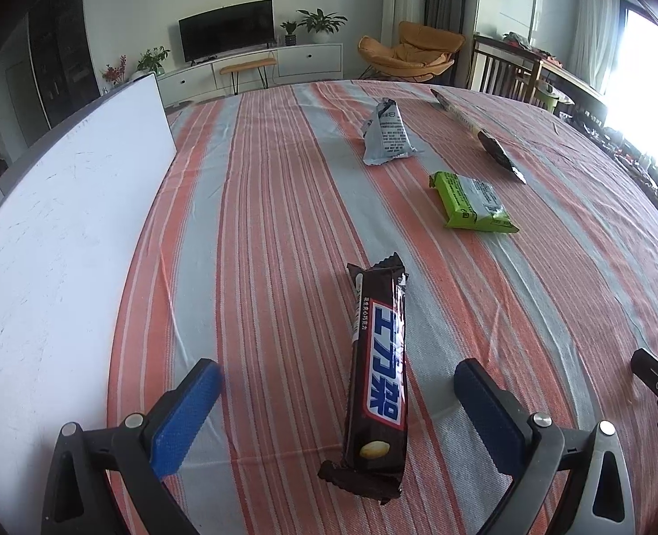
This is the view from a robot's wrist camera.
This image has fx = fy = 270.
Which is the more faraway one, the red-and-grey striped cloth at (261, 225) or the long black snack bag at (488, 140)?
The long black snack bag.
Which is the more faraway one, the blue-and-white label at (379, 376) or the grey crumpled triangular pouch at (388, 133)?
The grey crumpled triangular pouch.
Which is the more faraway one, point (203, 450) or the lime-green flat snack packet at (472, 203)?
The lime-green flat snack packet at (472, 203).
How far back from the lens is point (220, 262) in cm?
15.4 cm.
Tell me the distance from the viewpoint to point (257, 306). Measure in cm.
13.5 cm.
